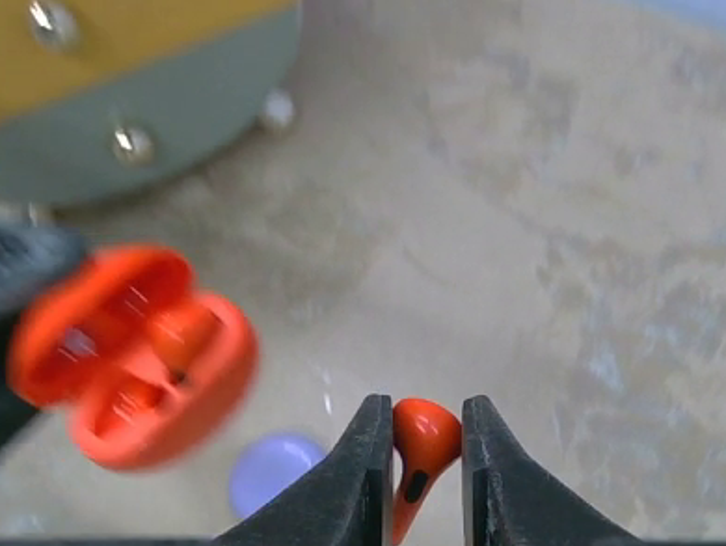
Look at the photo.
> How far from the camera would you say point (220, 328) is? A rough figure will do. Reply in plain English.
From the viewpoint of this photo, point (220, 328) is 7 in away.
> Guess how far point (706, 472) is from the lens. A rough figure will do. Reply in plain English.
Point (706, 472) lies at roughly 12 in from the camera.
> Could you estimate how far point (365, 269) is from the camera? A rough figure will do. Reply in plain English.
The depth of point (365, 269) is 16 in.
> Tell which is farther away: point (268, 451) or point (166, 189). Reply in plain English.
Of point (268, 451) and point (166, 189), the more distant from the viewpoint is point (166, 189).
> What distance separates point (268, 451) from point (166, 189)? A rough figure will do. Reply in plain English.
As the crow flies, point (268, 451) to point (166, 189) is 8 in.
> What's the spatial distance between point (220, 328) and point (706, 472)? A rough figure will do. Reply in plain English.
The actual distance between point (220, 328) and point (706, 472) is close to 10 in.
